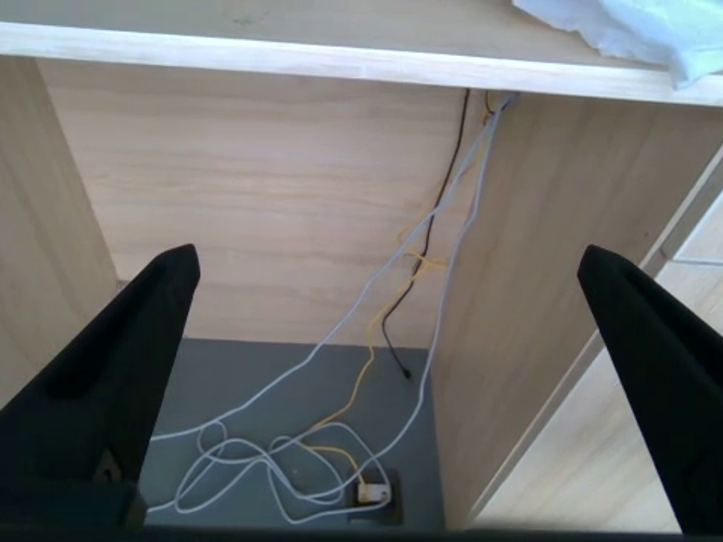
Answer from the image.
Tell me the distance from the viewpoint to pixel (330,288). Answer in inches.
45.2 inches

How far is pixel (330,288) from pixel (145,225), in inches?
15.8 inches

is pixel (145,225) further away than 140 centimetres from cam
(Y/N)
N

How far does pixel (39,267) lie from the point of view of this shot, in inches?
32.4 inches

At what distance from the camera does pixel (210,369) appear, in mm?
1220 millimetres

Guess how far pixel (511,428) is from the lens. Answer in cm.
72.2 centimetres

